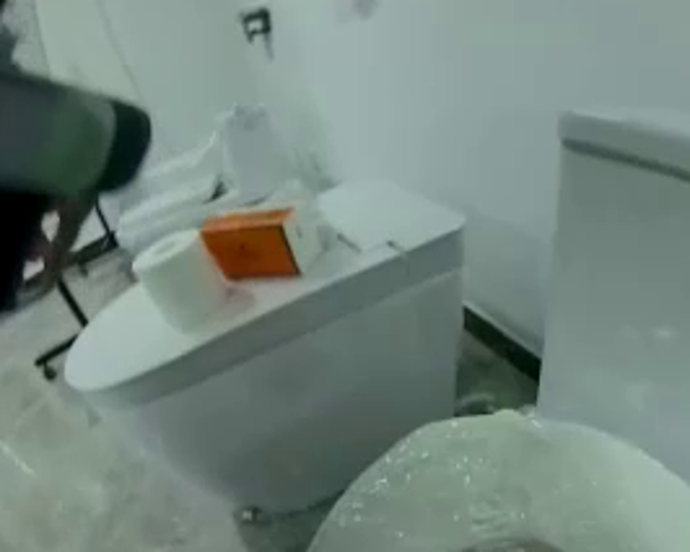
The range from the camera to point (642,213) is 21.0 cm.
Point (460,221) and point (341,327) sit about 26.5 cm from each other.
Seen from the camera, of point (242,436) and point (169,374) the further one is point (242,436).
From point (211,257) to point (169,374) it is 17.4 cm.
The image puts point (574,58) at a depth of 58.5 cm.
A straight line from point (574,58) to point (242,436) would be 83.5 cm long.
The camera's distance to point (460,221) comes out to 66.7 cm.
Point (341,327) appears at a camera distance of 63.8 cm.
